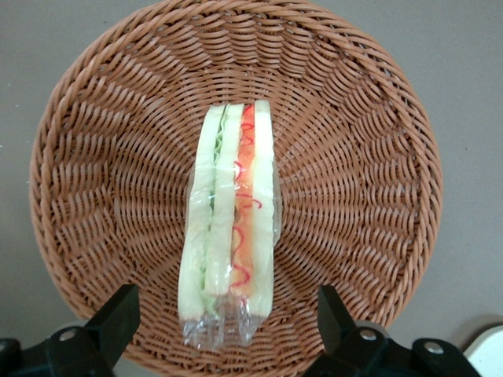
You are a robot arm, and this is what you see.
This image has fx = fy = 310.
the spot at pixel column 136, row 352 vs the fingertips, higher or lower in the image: Lower.
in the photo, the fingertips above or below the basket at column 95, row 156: Below.
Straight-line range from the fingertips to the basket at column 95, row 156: 158 millimeters.
